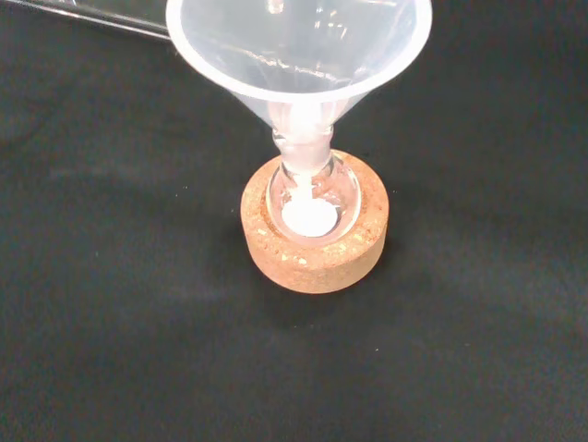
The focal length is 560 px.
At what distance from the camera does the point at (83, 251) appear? 32.6 cm.
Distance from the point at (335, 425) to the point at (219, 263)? 10.8 cm.
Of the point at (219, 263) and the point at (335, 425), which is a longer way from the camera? The point at (219, 263).
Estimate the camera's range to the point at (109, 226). 33.5 cm.
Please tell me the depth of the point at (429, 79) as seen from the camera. 39.3 cm.
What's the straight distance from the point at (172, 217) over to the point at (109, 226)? 3.7 cm.
